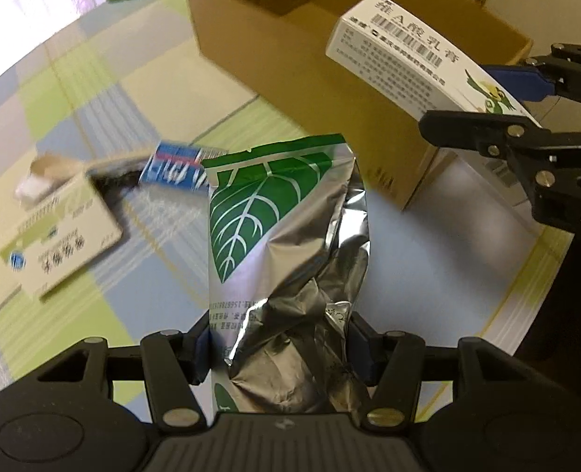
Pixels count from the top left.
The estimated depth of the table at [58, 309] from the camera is 286 mm.
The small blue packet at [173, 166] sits 312 mm from the camera.
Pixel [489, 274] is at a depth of 301 mm.
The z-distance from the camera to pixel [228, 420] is 61 mm.
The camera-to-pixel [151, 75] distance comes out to 406 mm.
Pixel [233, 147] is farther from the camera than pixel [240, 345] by 243 mm.
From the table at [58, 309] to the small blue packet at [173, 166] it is 182 mm.
